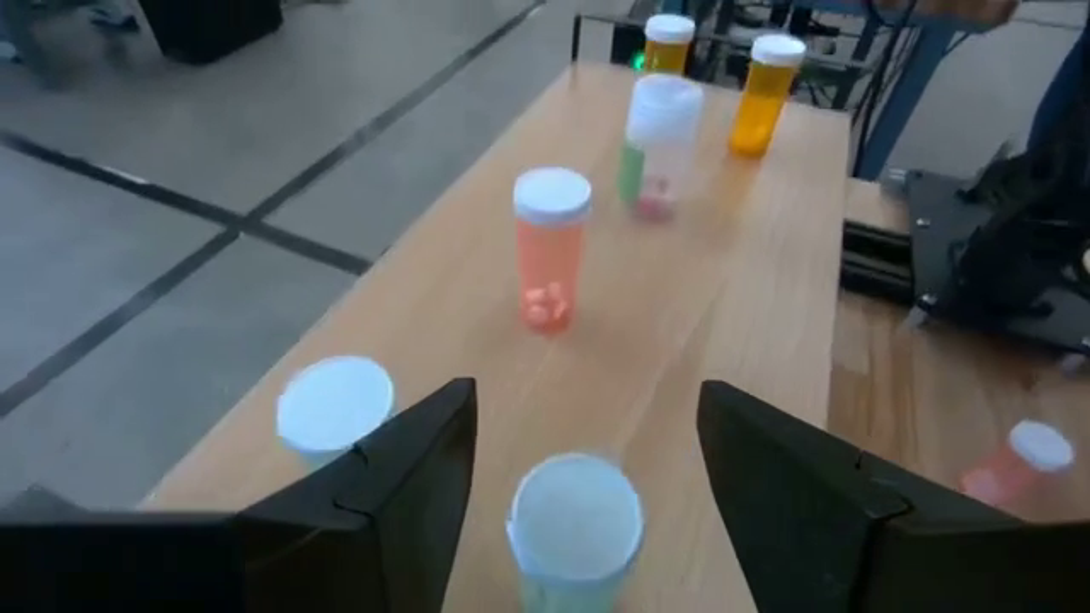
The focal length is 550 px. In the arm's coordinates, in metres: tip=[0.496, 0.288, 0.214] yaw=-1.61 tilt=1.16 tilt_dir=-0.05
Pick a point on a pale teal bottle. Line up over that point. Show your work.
Pale teal bottle: at (576, 521)
Where the gripper would land: (581, 557)
Error right in the picture ≈ -0.004 m
Error up in the picture ≈ -0.018 m (as if seen from straight overhead; perspective puts the point's pixel above the landing spot)
Picture right, in the arm's axes = (cos(yaw), sin(yaw)) = (cos(-1.61), sin(-1.61)) = (-0.039, -0.999)
Picture up, in the arm's axes = (-sin(yaw), cos(yaw)) = (0.999, -0.039)
Move = error right × picture right + error up × picture up = -0.004 × (-0.039, -0.999) + (-0.018) × (0.999, -0.039) = (-0.018, 0.005) m
Goal = tip + move = (0.496, 0.288) + (-0.018, 0.005) = (0.478, 0.293) m
Distance to move = √((-0.018)² + 0.005²) = 0.019 m
Lined up to begin with (within 0.02 m)? 0.019 < 0.02, so yes
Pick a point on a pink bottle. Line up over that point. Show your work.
Pink bottle: at (549, 247)
Where the gripper would land: (581, 557)
Error right in the picture ≈ -0.010 m
Error up in the picture ≈ 0.091 m
Picture right, in the arm's axes = (cos(yaw), sin(yaw)) = (cos(-1.61), sin(-1.61)) = (-0.039, -0.999)
Picture up, in the arm's axes = (-sin(yaw), cos(yaw)) = (0.999, -0.039)
Move = error right × picture right + error up × picture up = -0.010 × (-0.039, -0.999) + 0.091 × (0.999, -0.039) = (0.091, 0.006) m
Goal = tip + move = (0.496, 0.288) + (0.091, 0.006) = (0.587, 0.294) m
Distance to move = √(0.091² + 0.006²) = 0.091 m
Lined up to begin with (within 0.02 m)? 0.091 ≥ 0.02, so no
